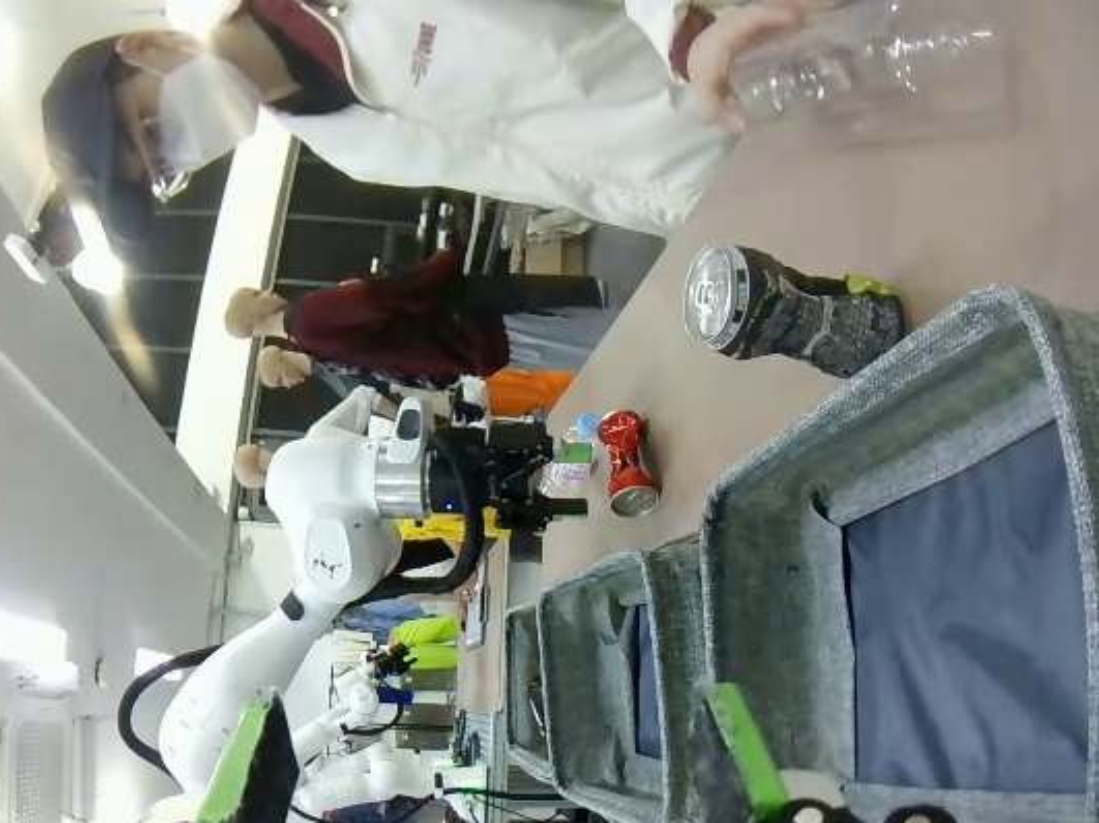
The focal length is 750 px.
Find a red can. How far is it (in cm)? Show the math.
Position in the image: (632, 495)
Edge pixels: (619, 410), (637, 516)
Size in pixels = √((637 - 619)² + (516 - 410)²) = 108 px
Actual size ≈ 12.0 cm
Depth = focal length × actual size / size in pixels = 750 × 12.0 / 108 = 83.3 cm
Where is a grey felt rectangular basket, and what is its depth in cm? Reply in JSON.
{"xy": [1011, 362], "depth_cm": 25.8}
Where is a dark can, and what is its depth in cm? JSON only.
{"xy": [752, 309], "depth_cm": 35.4}
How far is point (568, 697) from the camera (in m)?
0.779
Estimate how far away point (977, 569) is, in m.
0.308
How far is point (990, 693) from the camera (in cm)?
29.0
